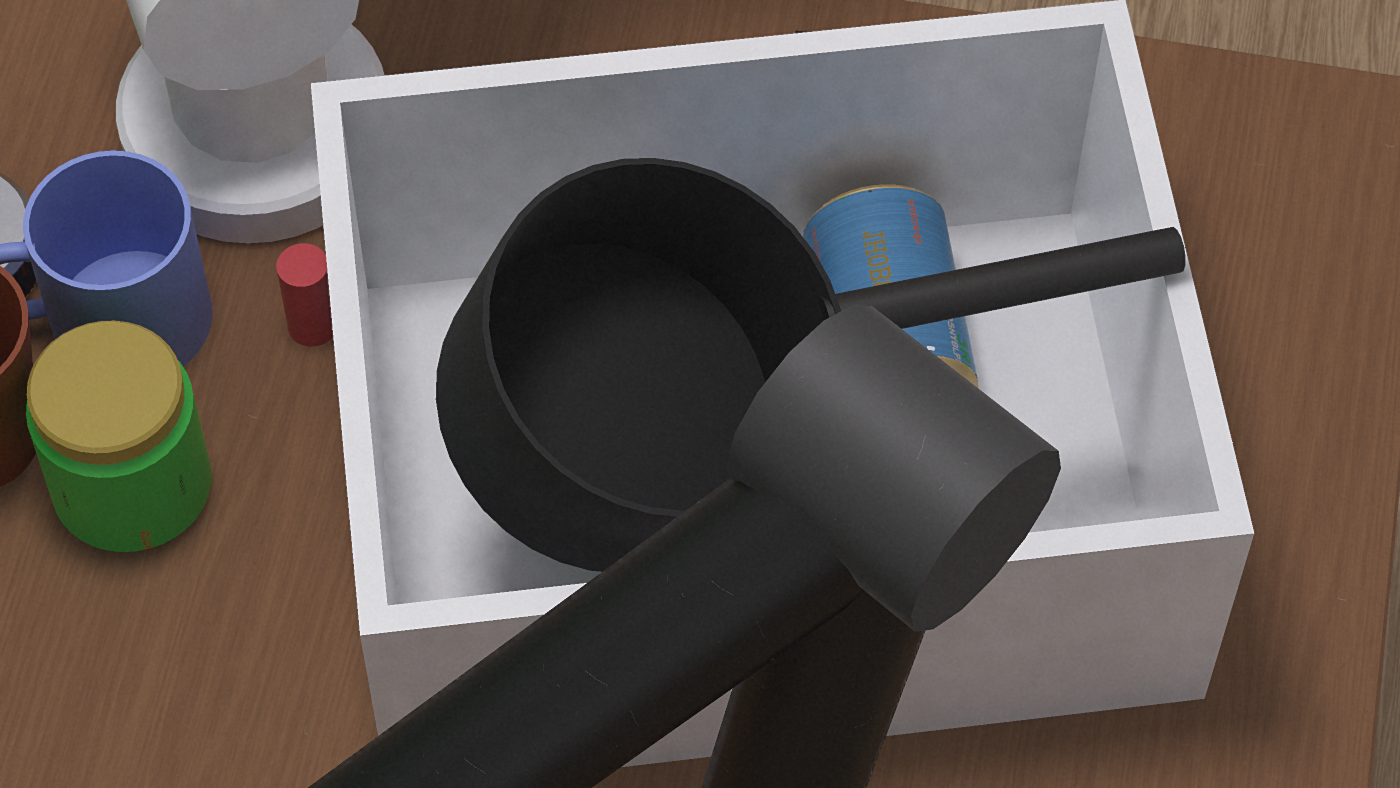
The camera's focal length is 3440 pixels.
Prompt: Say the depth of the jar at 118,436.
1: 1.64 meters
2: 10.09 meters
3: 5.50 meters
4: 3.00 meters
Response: 1

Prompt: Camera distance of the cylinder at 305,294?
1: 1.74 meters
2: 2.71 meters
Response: 1

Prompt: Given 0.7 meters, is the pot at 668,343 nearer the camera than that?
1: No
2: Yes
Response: 1

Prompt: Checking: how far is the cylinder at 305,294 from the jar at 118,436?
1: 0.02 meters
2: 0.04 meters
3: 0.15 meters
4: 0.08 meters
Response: 3

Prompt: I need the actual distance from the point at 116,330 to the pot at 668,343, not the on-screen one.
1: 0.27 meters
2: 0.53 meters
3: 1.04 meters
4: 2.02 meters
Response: 1

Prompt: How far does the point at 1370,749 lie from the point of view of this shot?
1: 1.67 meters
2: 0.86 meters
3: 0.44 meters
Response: 1

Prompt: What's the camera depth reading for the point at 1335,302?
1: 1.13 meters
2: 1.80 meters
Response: 2

